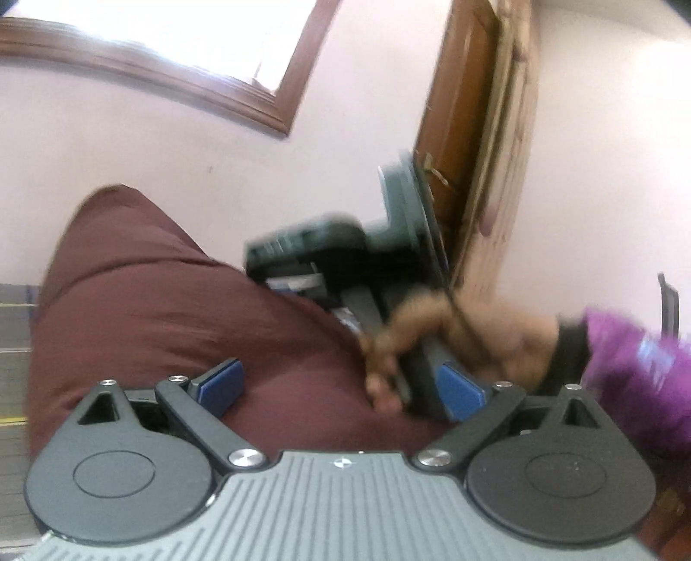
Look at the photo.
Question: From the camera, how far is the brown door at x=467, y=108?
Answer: 44.7 in

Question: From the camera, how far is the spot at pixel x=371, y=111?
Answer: 31.4 in

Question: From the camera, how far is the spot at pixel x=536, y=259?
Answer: 53.0 in

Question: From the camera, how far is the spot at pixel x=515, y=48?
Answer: 42.9 in

